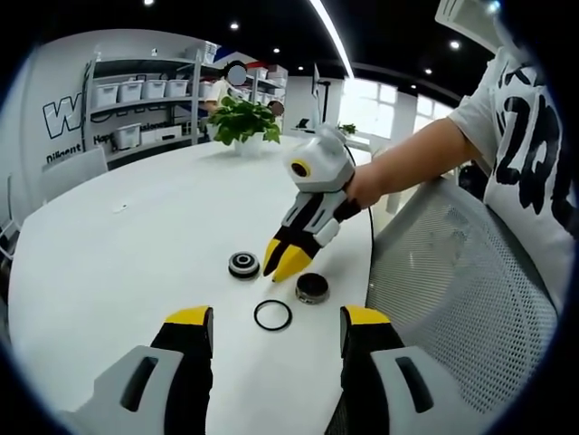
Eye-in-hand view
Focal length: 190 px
Input: depth of the spot at pixel column 339, row 181
Answer in a sentence.
Output: It's about 22 cm away.
Input: what is distance of the spot at pixel column 267, row 352 to the camera
Tell me briefly.
Output: Roughly 17 cm from the viewpoint.
Input: What's the distance from my viewpoint to the spot at pixel column 253, row 262? Tell me briefly.
Output: About 26 cm from the camera.
Input: Checking: how far is the spot at pixel column 266, row 384 from my camera right now? Tell me briefly.
Output: Roughly 13 cm from the viewpoint.
Input: Camera-to-spot at pixel column 268, row 62 range? Tell me briefly.
Output: Estimated at 348 cm.
Input: I'd like the distance from the camera to the spot at pixel column 340, row 114. Tell me briefly.
Output: About 453 cm.
Input: From this vantage point, how far off is the spot at pixel column 270, row 256? Tell me briefly.
Output: About 24 cm.
